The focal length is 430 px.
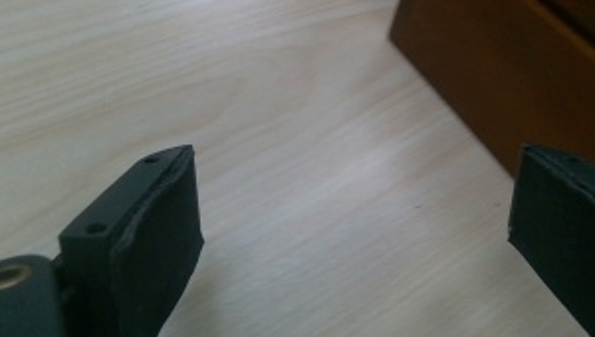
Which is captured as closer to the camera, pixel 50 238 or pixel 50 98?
pixel 50 238

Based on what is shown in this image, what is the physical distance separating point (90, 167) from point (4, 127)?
32 millimetres

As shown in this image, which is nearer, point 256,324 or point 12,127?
point 256,324

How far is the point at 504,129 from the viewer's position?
0.446ft

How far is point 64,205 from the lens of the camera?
128mm

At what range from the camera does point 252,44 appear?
162mm

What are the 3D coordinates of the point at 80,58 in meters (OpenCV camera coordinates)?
(-0.077, -0.039, 0.152)

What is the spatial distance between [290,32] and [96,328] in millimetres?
129

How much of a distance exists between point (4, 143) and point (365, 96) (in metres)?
0.118

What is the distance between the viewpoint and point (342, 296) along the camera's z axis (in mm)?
121

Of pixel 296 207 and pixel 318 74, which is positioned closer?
pixel 296 207

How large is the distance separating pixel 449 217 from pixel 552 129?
0.039m

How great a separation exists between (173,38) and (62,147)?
0.055 meters

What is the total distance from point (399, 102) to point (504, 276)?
6.7 cm

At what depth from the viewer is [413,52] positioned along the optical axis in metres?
0.158

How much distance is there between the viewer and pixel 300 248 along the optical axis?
0.126 meters

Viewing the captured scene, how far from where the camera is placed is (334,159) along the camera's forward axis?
141 mm

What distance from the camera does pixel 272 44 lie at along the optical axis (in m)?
0.163

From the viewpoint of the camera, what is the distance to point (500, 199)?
0.455ft

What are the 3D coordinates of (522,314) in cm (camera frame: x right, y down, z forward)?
(6.4, 4.1, 12.2)

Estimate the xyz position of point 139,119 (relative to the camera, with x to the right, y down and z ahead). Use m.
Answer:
(-0.052, -0.016, 0.143)
